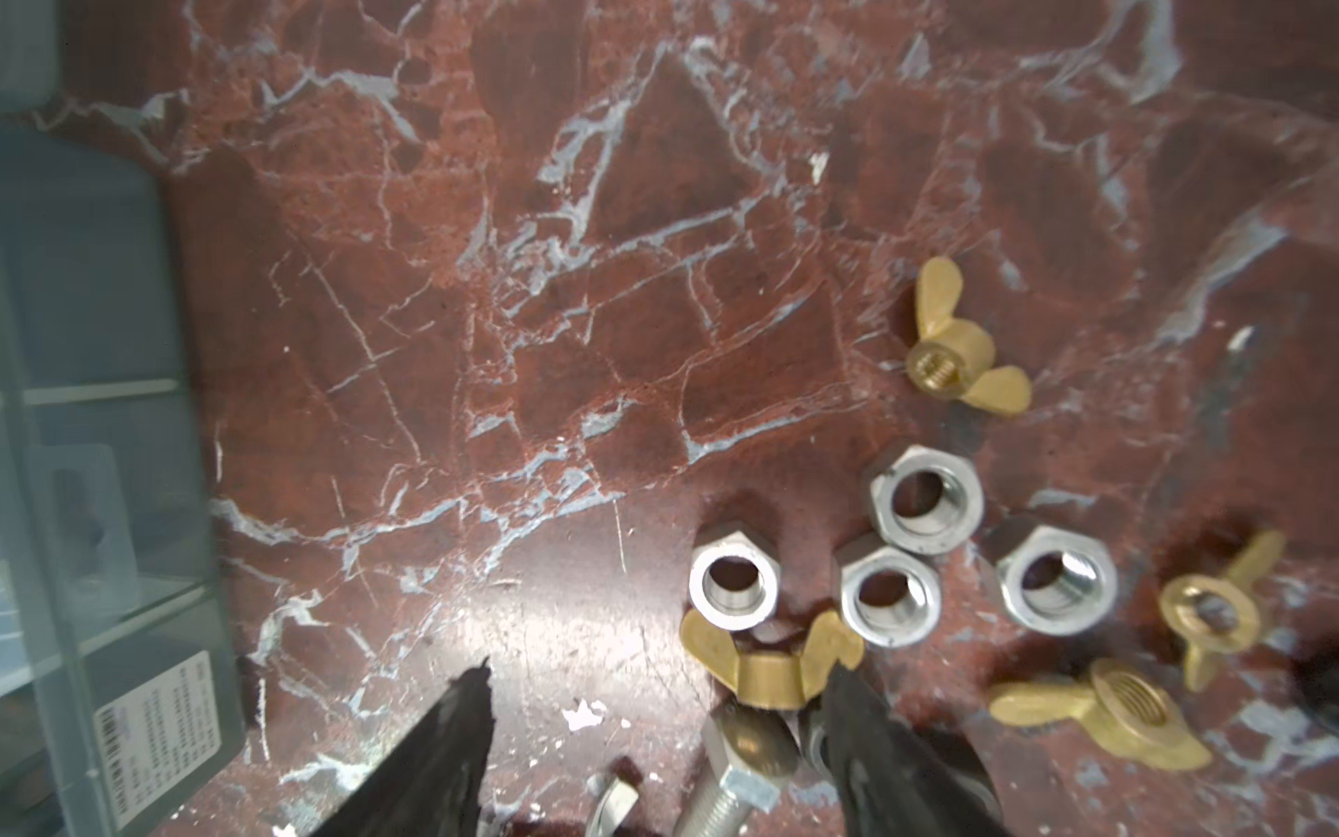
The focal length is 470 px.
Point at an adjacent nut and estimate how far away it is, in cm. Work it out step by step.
Position in the image: (932, 533)
Edges: (926, 447), (926, 554)
Span in the image = 554 - 447 = 107 px
Actual span ≈ 2.5 cm
Depth = focal length * actual span / span in the image = 470 * 2.5 / 107 = 11.0 cm
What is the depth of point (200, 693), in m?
0.16
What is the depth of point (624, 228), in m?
0.13
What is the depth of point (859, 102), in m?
0.11
